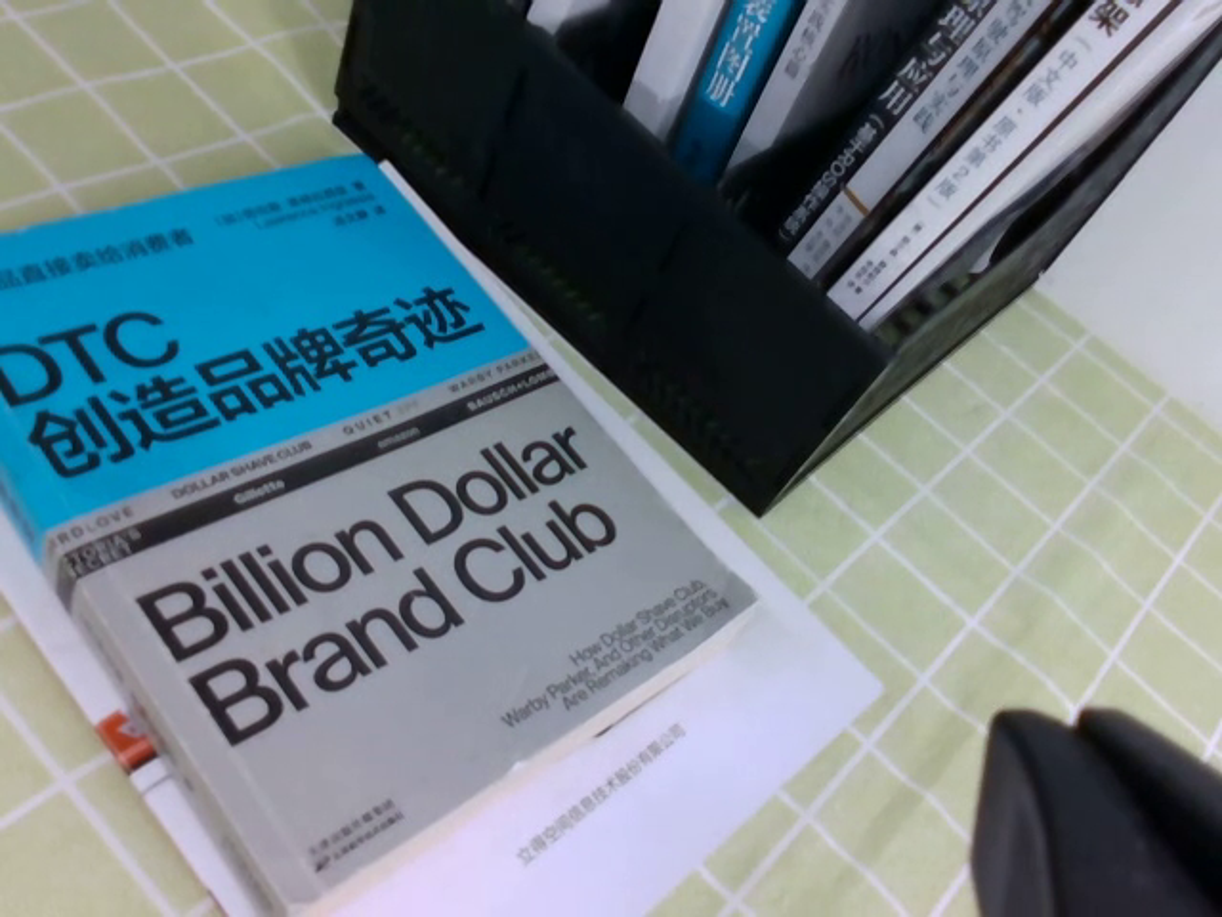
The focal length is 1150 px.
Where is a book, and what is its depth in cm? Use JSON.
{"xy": [363, 564], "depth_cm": 33.3}
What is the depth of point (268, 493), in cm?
33.6
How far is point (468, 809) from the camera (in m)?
0.31
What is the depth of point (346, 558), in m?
0.33
